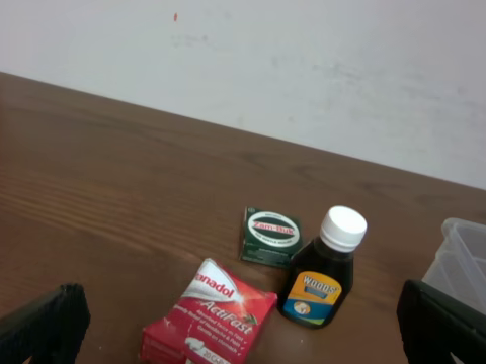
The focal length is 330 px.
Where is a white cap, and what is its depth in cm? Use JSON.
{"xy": [344, 226], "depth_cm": 23.2}
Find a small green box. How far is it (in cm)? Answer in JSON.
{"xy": [271, 238], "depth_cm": 33.7}
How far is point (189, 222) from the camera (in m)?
0.37
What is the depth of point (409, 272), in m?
0.37
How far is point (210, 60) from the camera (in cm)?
56.6
